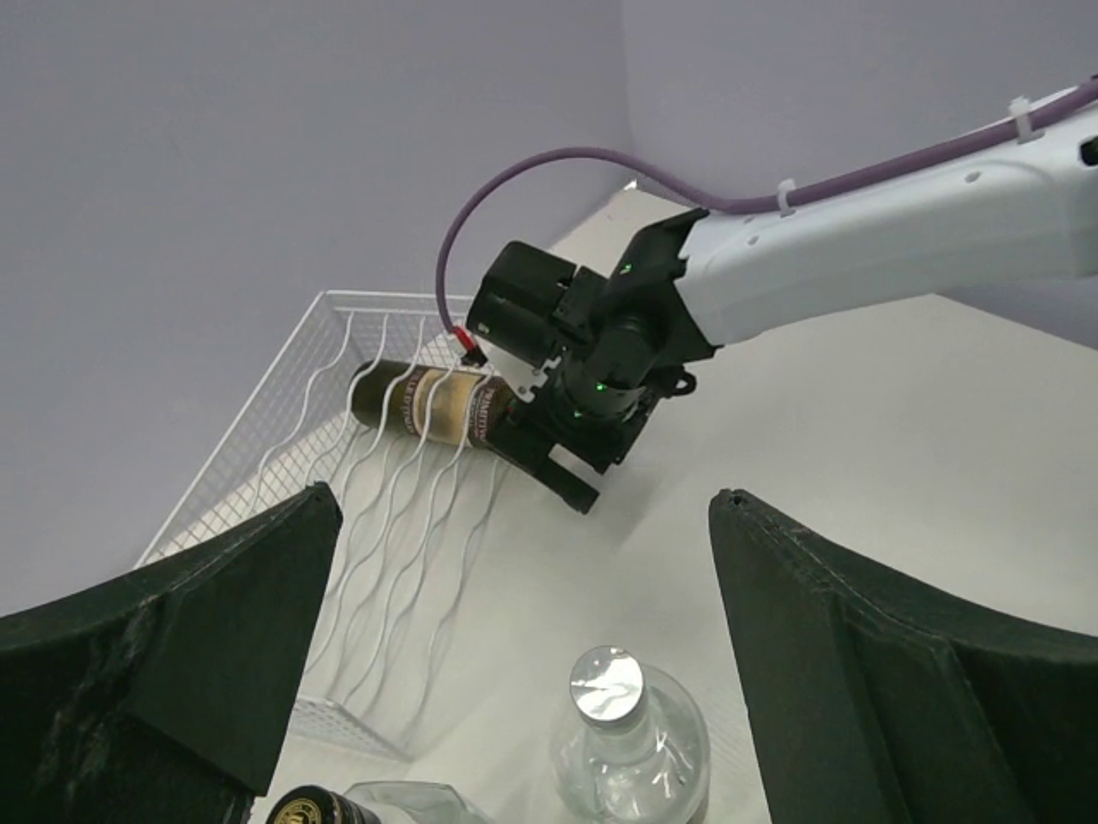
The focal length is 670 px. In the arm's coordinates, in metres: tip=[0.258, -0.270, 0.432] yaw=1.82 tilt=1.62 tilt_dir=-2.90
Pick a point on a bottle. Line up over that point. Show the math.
Bottle: at (630, 739)
Where the gripper would land: (623, 797)
Error right in the picture ≈ 0.009 m
Error up in the picture ≈ 0.013 m
Picture right, in the arm's axes = (cos(yaw), sin(yaw)) = (cos(1.82), sin(1.82)) = (-0.247, 0.969)
Picture up, in the arm's axes = (-sin(yaw), cos(yaw)) = (-0.969, -0.247)
Move = error right × picture right + error up × picture up = 0.009 × (-0.247, 0.969) + 0.013 × (-0.969, -0.247) = (-0.015, 0.006) m
Target = tip + move = (0.258, -0.270) + (-0.015, 0.006) = (0.243, -0.264) m
Distance to move = √((-0.015)² + 0.006²) = 0.016 m
Already lined up (within 0.02 m)? 0.016 < 0.02, so yes
